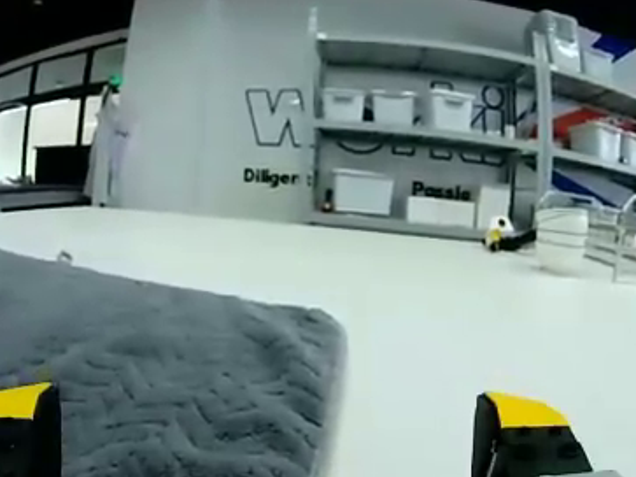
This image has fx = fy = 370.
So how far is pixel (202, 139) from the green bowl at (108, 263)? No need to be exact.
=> Not in view.
how far away is pixel (438, 16) from the camera in this shot
No need to be exact.
=> Roughly 8 feet.
What's nearer the camera in this picture, pixel (300, 67) or the towel at (63, 334)?
=> The towel at (63, 334).
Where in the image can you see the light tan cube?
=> No light tan cube in view.
